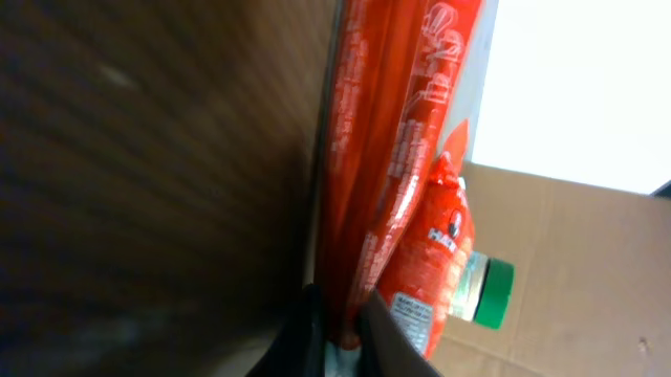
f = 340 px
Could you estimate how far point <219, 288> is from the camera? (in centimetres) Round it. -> Maybe 7 centimetres.
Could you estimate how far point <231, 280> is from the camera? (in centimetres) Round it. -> Maybe 7 centimetres.
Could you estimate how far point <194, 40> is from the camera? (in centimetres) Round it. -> Maybe 5 centimetres.
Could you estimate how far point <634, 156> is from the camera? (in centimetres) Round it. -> Maybe 60 centimetres.
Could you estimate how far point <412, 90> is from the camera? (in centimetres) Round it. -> Maybe 8 centimetres.
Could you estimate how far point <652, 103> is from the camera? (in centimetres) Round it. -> Maybe 49 centimetres.
